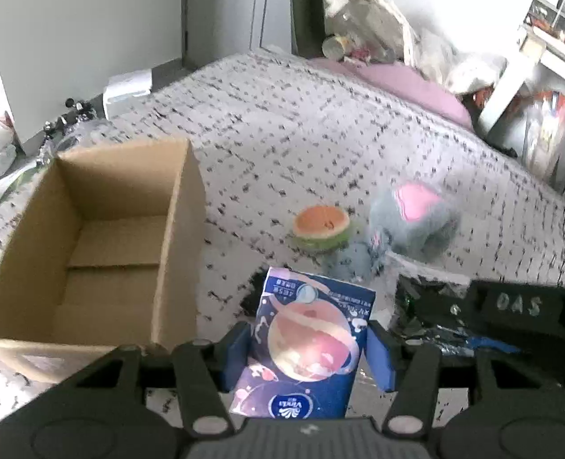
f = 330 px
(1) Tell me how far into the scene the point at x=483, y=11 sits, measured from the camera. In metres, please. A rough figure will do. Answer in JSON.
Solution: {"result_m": 0.68}
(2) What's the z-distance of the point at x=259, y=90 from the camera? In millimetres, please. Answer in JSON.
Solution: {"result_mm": 525}
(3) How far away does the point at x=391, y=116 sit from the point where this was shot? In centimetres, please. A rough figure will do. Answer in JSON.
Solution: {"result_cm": 51}
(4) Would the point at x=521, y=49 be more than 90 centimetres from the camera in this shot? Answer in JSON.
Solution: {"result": false}
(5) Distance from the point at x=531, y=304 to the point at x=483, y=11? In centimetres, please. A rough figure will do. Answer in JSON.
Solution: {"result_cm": 101}
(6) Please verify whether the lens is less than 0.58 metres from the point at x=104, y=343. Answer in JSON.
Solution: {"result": true}
